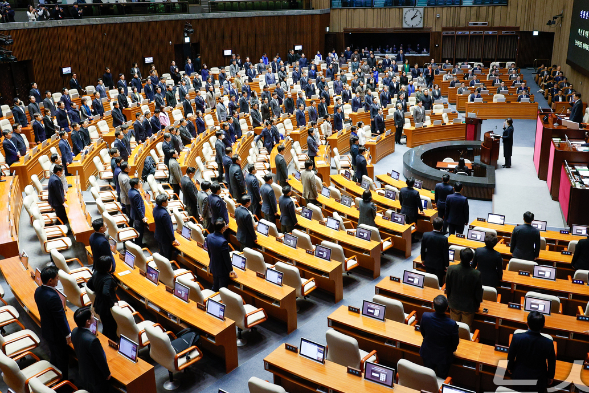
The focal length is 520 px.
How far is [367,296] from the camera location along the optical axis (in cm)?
786

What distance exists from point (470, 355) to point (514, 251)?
109 inches

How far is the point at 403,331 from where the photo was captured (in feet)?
18.8

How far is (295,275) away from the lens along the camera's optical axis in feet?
22.9

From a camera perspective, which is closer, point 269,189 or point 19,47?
point 269,189

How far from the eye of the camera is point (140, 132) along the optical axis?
14059 millimetres

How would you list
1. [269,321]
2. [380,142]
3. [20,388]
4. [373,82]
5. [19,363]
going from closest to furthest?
[20,388] < [19,363] < [269,321] < [380,142] < [373,82]

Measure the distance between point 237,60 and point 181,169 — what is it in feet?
47.7

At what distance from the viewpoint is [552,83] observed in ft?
68.2

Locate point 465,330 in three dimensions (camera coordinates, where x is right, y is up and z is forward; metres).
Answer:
(1.84, -1.43, 5.59)

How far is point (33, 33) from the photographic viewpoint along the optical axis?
17.2m

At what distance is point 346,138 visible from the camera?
15.8 meters

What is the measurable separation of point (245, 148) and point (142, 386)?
9617 mm

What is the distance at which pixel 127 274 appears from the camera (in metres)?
7.11

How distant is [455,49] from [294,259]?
79.6 ft

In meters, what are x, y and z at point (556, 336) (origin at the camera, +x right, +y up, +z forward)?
(2.94, -1.57, 5.82)

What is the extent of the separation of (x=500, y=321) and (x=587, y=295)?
1366 millimetres

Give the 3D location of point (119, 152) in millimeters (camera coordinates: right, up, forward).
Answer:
(-4095, 1037, 12261)

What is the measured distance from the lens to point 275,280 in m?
6.98

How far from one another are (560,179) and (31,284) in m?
10.2

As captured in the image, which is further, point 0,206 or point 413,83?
point 413,83

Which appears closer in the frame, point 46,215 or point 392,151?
point 46,215

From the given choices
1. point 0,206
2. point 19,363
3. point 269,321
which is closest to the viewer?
point 19,363
